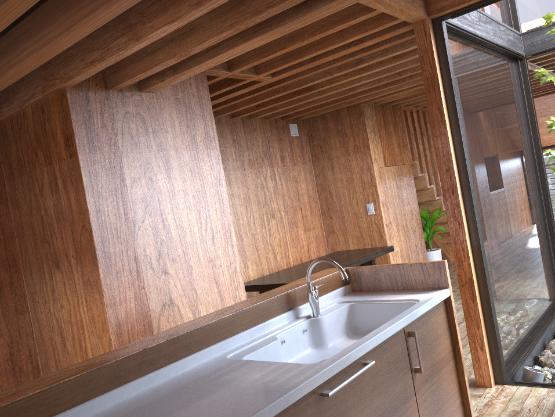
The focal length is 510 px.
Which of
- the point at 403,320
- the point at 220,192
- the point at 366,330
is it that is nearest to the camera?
the point at 403,320

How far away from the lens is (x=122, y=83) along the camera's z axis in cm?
270

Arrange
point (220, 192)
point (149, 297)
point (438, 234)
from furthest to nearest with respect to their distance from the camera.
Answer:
point (438, 234)
point (220, 192)
point (149, 297)

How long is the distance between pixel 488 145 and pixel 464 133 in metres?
0.47

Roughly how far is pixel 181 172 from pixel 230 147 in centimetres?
221

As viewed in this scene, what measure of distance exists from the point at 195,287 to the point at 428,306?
1.41m

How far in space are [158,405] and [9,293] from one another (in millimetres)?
1921

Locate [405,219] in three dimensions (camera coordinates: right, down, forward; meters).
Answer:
(1.55, 0.13, 6.19)

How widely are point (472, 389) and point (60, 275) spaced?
8.31ft

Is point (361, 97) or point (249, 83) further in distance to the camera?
point (361, 97)

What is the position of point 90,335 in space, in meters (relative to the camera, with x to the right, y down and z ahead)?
(-0.98, 0.67, 2.72)

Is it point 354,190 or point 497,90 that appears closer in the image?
point 497,90

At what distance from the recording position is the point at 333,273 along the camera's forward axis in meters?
2.68

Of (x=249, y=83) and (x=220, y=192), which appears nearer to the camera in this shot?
(x=220, y=192)

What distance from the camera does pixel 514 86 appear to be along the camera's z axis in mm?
4517

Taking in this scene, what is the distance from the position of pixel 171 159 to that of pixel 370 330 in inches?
58.8

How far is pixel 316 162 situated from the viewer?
625 centimetres

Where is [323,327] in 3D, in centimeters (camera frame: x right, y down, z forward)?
(21, 55, 236)

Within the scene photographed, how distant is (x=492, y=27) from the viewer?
397 cm

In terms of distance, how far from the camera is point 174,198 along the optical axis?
9.89 feet

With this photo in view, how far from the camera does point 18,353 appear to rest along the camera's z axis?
9.99 ft

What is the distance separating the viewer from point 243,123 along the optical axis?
215 inches

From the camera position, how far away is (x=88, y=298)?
8.82ft
